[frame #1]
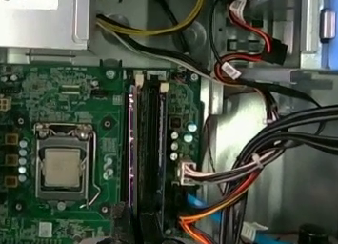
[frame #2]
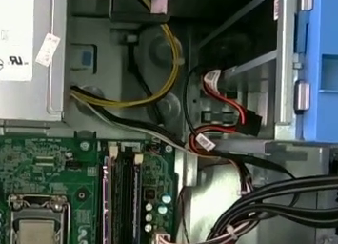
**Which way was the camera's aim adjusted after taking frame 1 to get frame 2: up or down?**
up

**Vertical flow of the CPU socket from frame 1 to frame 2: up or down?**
down

